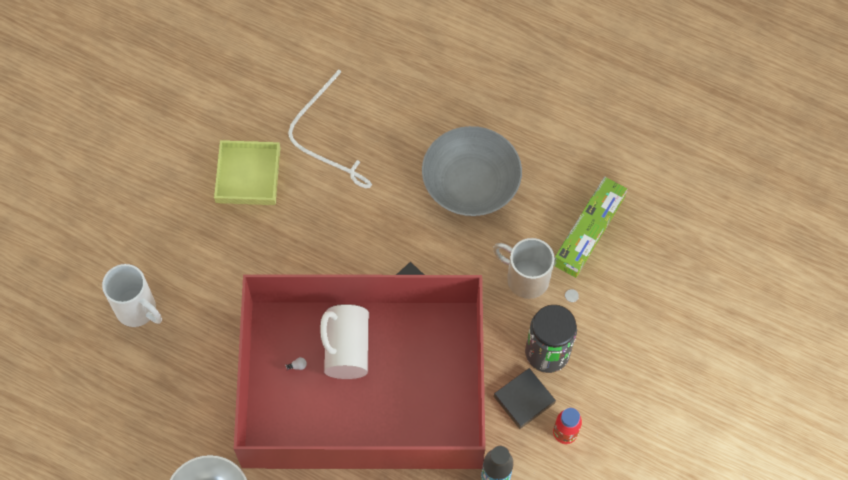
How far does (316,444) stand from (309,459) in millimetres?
69

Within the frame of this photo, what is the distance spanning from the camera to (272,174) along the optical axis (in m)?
2.604

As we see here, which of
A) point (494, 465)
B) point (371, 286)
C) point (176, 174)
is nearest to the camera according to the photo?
point (494, 465)

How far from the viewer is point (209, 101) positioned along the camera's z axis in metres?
2.667

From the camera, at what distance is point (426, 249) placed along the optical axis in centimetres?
254.9

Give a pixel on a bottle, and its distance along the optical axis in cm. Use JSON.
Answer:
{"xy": [497, 464], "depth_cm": 224.1}

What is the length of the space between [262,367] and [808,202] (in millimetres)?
1022

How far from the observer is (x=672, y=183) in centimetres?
260.6

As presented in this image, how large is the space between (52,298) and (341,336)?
525 mm

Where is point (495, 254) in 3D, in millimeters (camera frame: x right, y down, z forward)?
(125, 25, 2505)

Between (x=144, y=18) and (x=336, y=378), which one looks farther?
(x=144, y=18)

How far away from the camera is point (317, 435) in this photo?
2407mm

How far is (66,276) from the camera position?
252.3 cm

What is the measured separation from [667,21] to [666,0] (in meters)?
0.048

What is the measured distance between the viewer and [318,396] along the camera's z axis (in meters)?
2.434

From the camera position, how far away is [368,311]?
2498mm

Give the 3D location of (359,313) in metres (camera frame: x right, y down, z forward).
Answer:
(-0.109, 0.124, 2.427)
